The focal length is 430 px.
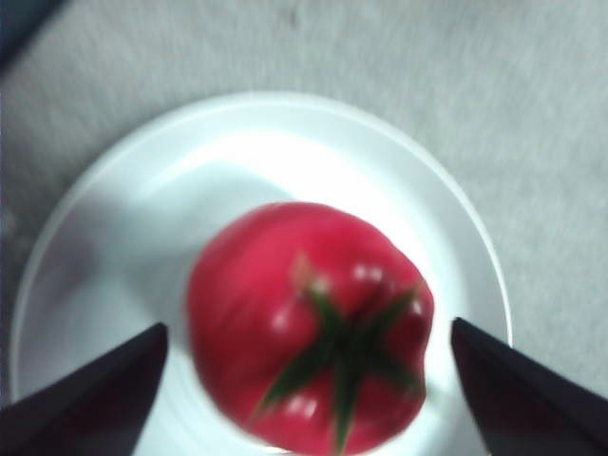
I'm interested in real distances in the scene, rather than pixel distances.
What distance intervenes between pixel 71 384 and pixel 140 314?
3.08 inches

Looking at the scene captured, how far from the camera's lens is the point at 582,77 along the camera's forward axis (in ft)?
0.796

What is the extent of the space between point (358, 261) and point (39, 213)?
12.6 cm

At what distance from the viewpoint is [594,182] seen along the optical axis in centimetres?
23.3

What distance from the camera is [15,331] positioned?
144 millimetres

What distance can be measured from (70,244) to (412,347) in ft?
0.398

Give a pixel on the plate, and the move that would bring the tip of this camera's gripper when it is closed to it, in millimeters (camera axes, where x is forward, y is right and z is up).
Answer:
[124,238], offset (42, -72, 26)

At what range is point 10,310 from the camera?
0.159m

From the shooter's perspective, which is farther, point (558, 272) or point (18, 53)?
point (558, 272)

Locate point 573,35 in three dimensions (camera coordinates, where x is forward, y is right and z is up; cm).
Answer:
(24.6, 14.9, 11.0)

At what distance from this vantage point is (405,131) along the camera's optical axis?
20.9 centimetres

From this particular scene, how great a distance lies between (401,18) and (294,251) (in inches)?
6.28

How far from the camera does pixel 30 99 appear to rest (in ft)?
0.558

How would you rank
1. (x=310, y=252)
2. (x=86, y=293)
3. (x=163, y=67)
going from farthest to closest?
(x=163, y=67) → (x=86, y=293) → (x=310, y=252)

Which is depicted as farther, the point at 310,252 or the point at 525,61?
the point at 525,61

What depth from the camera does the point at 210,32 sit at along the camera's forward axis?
7.57 inches

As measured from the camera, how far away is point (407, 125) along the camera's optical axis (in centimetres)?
21.0

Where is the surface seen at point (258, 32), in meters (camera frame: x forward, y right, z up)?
(0.198, -0.024, 0.089)

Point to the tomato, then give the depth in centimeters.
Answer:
(310, 327), 11.0 centimeters
